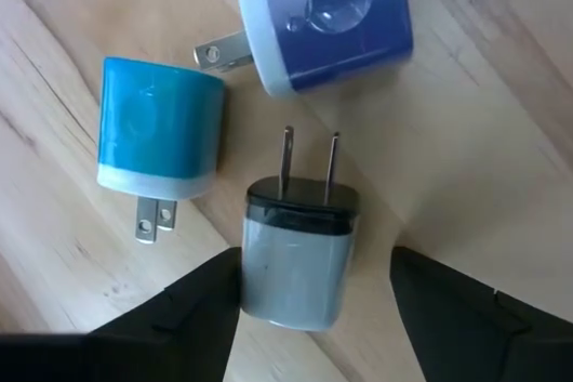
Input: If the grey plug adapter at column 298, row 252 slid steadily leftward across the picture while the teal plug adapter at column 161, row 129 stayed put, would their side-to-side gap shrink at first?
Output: Yes
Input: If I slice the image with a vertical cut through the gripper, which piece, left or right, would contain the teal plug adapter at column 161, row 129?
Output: Left
